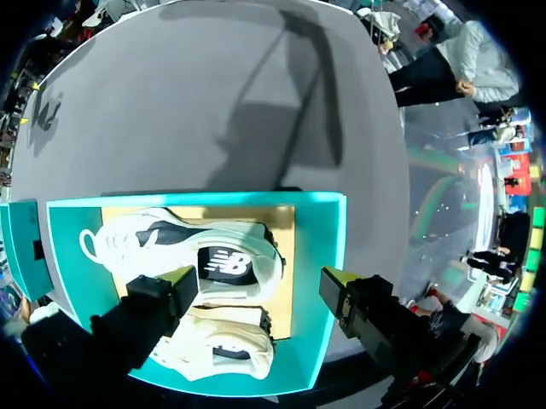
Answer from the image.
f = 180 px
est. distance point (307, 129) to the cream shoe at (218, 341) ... 35.0cm
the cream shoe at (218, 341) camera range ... 18.6cm
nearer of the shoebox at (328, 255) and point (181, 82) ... the shoebox at (328, 255)
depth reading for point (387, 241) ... 31.4cm
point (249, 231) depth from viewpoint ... 22.9cm
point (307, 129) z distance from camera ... 28.0cm
